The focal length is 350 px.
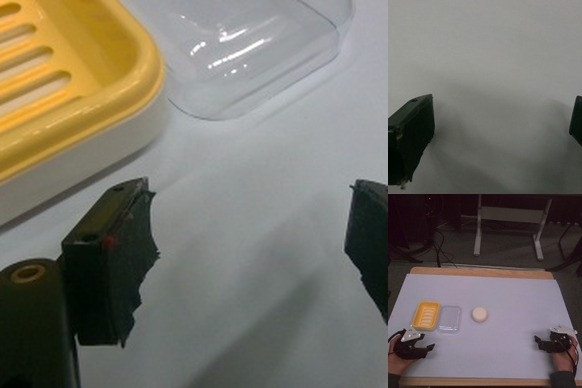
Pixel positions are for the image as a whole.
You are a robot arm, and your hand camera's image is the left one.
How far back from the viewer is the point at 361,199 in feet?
0.29

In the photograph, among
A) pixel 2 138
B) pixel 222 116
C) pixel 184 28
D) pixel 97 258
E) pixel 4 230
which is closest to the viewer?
pixel 97 258

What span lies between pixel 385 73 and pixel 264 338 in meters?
0.13

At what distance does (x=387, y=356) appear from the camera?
105 mm

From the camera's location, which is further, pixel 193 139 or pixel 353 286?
pixel 193 139

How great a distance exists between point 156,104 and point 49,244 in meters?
0.06

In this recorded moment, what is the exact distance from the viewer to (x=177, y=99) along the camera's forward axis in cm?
15.2

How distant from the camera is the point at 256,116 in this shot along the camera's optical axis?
0.15 meters

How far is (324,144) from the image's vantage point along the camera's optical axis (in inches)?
5.56

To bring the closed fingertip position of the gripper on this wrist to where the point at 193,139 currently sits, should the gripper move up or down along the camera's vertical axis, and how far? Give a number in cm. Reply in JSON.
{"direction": "up", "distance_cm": 3.0}

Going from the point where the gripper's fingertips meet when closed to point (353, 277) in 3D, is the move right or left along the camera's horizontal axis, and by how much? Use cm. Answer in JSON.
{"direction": "right", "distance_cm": 3.7}

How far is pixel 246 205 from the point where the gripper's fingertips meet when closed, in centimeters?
1.8

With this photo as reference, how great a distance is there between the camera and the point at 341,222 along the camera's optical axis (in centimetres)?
12.6

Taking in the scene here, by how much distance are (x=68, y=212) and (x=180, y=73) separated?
7.8 cm

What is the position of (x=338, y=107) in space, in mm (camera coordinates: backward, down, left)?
(-150, -38, -64)

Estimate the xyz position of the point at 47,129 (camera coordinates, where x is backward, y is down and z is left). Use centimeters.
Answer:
(-10.2, -1.8, 4.1)

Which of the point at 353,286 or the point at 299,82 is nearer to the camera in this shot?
the point at 353,286

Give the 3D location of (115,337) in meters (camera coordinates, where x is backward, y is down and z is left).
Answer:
(-0.074, 0.030, 0.016)

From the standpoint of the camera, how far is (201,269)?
12.0 cm

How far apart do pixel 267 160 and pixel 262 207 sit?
0.02 metres

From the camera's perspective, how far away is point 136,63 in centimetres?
11.3

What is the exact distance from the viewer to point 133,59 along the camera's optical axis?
0.12 metres

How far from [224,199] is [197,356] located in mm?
54

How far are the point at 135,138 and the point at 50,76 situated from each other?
0.05 m

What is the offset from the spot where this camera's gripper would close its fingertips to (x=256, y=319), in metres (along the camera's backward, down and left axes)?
(0.001, 0.033, -0.002)

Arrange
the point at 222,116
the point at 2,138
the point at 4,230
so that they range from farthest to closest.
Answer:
1. the point at 222,116
2. the point at 4,230
3. the point at 2,138

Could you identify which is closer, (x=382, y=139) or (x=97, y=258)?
(x=97, y=258)
